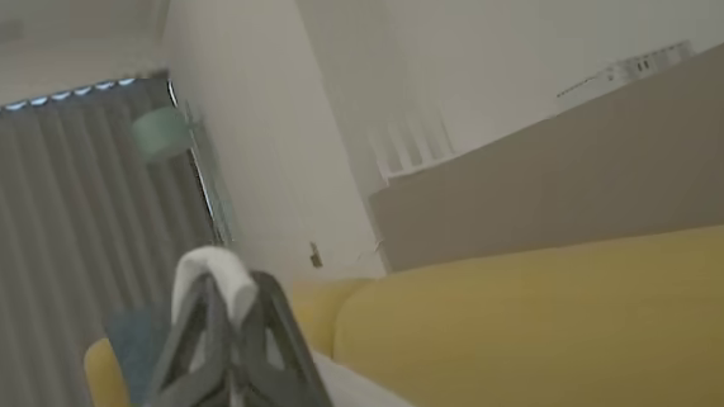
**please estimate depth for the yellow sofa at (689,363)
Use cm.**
64.4 cm.

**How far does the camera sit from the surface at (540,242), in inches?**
49.8 in.

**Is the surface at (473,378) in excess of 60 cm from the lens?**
Yes.

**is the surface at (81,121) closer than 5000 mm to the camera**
Yes.

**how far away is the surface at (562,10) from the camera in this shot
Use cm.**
142.6 cm.

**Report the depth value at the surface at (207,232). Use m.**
3.507 m.

